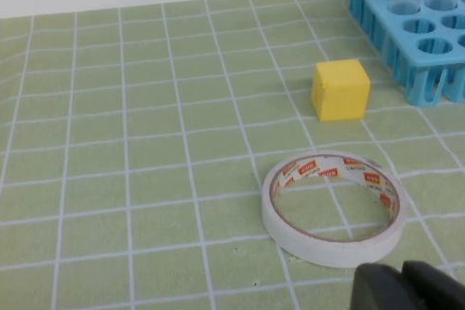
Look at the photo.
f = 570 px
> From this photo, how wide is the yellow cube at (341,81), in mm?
48 millimeters
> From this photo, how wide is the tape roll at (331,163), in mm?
96 millimeters
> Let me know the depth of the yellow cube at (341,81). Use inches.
18.8 inches
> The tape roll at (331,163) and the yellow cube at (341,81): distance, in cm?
8.2 centimeters
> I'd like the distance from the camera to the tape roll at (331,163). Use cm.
43.7 centimeters
